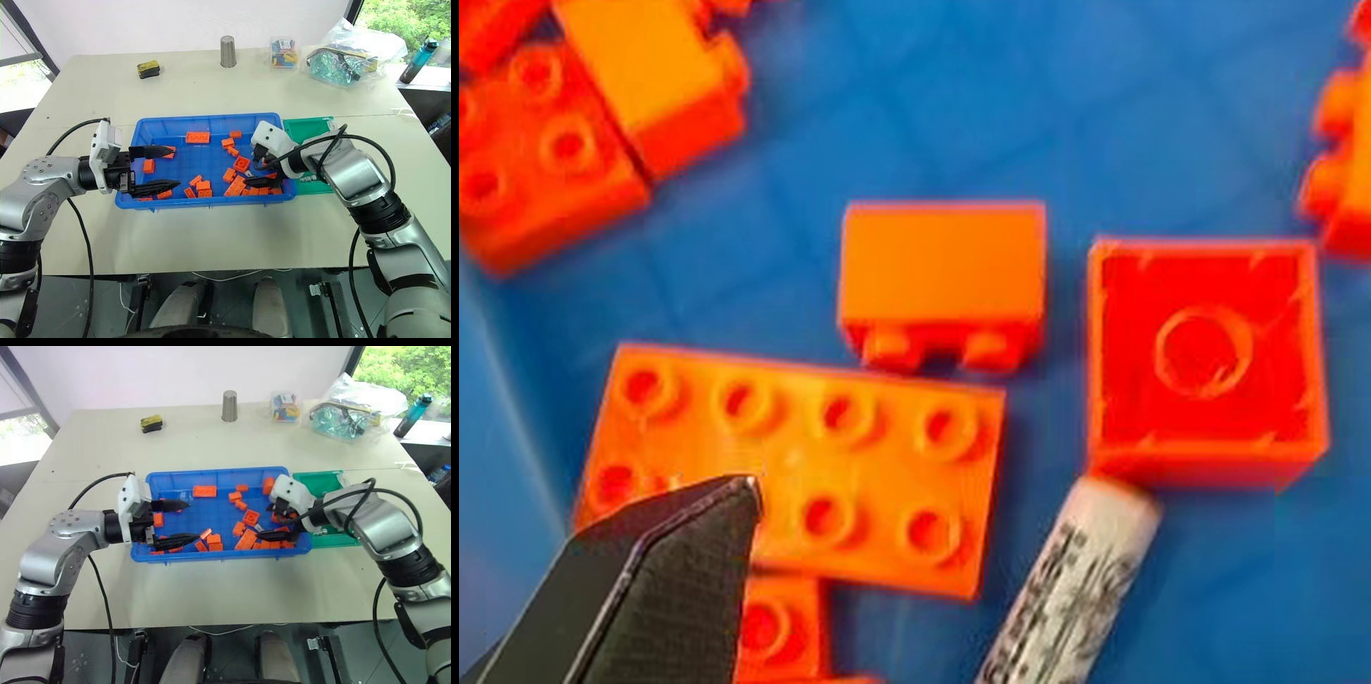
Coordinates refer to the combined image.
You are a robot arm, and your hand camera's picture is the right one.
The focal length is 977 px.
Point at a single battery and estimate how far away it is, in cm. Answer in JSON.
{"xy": [1041, 643], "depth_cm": 13.3}
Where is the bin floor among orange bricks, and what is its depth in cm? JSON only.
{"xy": [743, 136], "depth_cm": 17.1}
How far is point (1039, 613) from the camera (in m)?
0.134
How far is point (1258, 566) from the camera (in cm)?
14.2
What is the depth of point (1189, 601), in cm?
14.1
